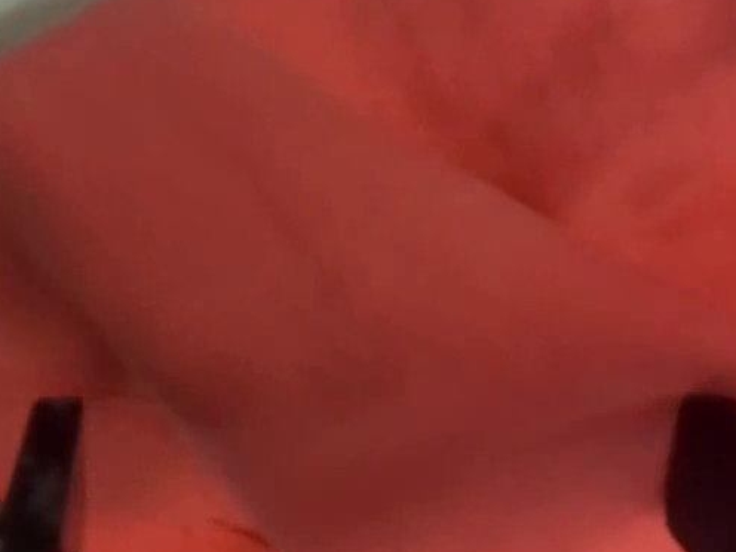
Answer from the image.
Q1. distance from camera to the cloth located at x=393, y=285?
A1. 14.9 cm

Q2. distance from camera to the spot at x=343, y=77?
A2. 16.5 cm

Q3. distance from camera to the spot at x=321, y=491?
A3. 15.4 cm

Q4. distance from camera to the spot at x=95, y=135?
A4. 14.3 cm

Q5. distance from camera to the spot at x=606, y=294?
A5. 15.4 cm

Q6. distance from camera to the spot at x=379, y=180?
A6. 15.0 cm

